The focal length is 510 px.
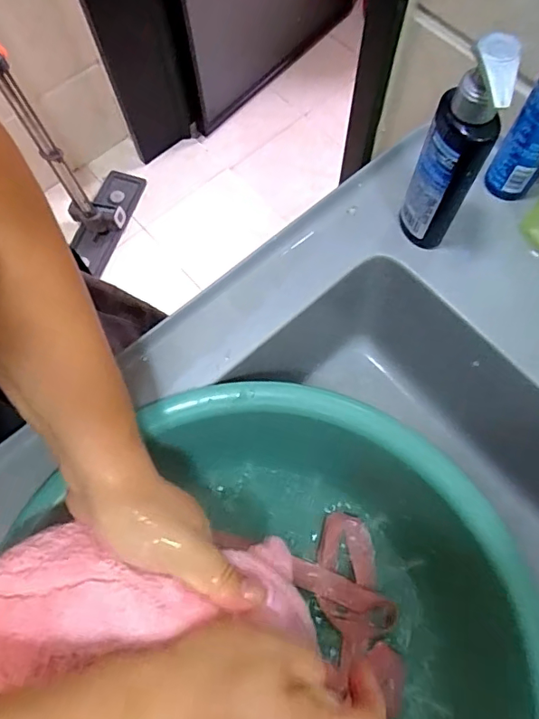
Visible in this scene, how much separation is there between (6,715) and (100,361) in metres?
0.162

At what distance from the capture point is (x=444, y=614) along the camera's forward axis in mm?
399

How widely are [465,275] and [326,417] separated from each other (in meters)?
0.160

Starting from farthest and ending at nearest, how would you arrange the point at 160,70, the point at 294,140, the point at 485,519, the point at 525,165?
the point at 294,140 > the point at 160,70 > the point at 525,165 > the point at 485,519

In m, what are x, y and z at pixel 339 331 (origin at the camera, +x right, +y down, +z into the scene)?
(0.069, -0.029, 0.502)

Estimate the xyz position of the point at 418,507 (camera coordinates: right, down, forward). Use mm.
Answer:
(108, 107, 377)

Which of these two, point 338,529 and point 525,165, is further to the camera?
point 338,529

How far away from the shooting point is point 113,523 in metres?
0.270

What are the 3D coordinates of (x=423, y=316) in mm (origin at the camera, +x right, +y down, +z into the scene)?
(130, -36, 426)

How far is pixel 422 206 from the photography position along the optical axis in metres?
0.360

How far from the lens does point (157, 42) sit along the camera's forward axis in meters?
1.177

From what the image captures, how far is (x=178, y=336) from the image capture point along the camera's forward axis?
1.261 feet

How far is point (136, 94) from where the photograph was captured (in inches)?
51.95

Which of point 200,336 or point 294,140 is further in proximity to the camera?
point 294,140

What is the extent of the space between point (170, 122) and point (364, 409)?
129.1 cm

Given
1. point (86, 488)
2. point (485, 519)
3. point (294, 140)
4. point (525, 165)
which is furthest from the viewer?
point (294, 140)

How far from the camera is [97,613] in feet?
0.876

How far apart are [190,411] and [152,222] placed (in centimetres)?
124.4

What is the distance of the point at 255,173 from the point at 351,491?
112.9 cm

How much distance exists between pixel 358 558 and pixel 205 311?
23.2cm

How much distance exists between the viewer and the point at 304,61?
4.925 ft

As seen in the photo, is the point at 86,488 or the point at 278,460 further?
the point at 278,460

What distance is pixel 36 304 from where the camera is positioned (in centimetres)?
26.1
